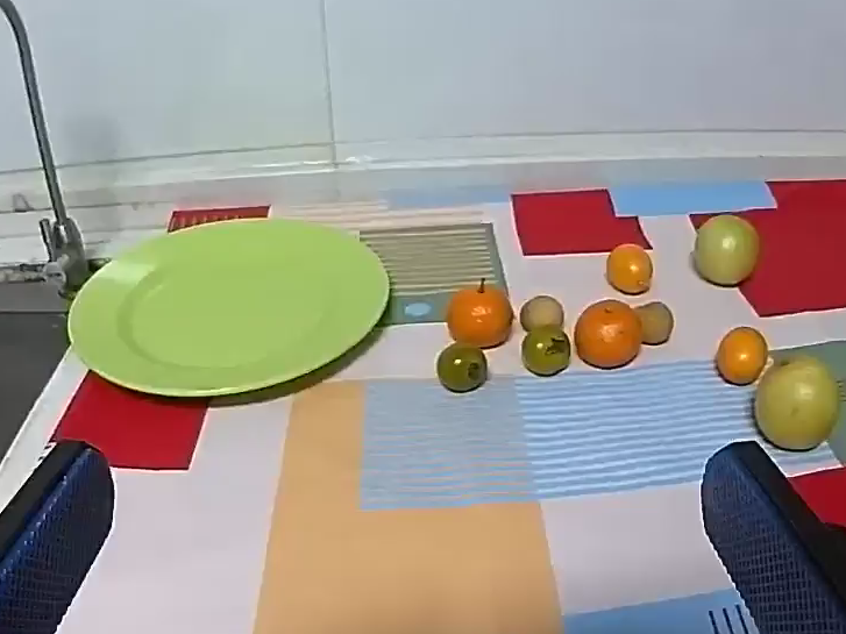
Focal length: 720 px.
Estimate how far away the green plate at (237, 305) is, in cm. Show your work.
Real span ≈ 21.9 cm
Edges: (68, 332), (388, 283)
Apparent span = √((388 − 68)² + (332 − 283)²) = 324 px
Depth = focal length × real span / apparent span = 720 × 21.9 / 324 = 48.7 cm
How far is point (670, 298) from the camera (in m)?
0.48
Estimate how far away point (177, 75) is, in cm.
57.7
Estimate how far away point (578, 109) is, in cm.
60.1
